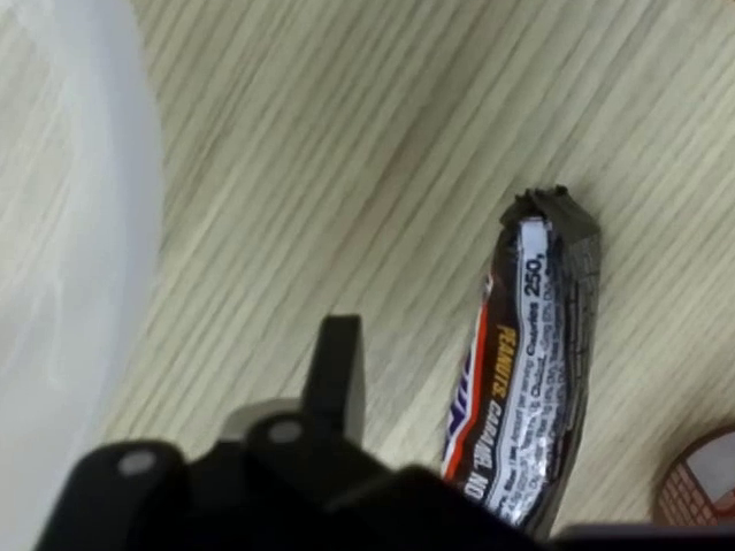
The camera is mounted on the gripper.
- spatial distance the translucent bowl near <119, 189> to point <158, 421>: 11 centimeters.
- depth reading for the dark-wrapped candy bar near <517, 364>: 20 centimeters.
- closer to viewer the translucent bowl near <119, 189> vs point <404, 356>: The translucent bowl near <119, 189>.
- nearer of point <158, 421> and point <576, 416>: Point <576, 416>.
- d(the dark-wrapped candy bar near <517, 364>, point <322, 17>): 10 centimeters.
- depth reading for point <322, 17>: 21 centimeters.
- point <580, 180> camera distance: 22 centimeters.
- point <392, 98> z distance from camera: 22 centimeters.
